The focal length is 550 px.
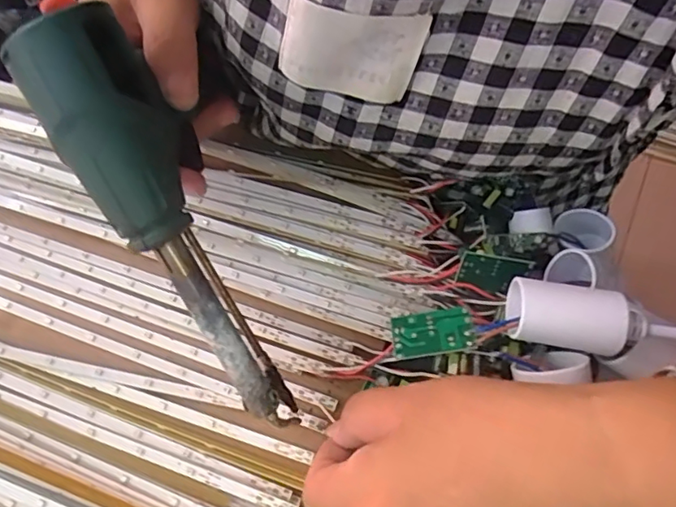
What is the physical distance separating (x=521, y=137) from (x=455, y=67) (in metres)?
0.042

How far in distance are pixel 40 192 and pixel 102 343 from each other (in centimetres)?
9.5

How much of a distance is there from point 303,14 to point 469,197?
16.0 centimetres

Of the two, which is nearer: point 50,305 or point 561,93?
point 561,93

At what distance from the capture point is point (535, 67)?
8.51 inches

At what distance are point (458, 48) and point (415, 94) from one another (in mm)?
25

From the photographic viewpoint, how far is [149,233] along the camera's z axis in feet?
0.646

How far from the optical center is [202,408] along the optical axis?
0.262 meters

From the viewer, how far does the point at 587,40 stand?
20.7 cm

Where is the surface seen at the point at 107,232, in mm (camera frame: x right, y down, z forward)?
(-125, -11, 287)

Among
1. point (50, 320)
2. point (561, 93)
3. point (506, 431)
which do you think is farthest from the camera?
point (50, 320)

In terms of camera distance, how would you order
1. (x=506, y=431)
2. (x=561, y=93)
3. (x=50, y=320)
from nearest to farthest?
(x=506, y=431)
(x=561, y=93)
(x=50, y=320)

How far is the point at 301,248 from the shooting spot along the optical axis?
29.4cm

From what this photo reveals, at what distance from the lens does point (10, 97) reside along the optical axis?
0.314 metres

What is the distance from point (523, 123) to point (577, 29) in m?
0.040

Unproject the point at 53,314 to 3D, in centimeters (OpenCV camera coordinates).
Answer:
(-15.0, 3.2, 27.7)

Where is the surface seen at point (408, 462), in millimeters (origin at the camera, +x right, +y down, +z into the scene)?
(24, 73, 192)

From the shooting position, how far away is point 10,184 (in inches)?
11.55

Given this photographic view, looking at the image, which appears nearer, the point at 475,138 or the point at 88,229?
the point at 475,138

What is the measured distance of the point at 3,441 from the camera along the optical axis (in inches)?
9.27

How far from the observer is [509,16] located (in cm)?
20.9

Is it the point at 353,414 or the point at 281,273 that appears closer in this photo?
the point at 353,414

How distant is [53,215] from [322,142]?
15.5 centimetres
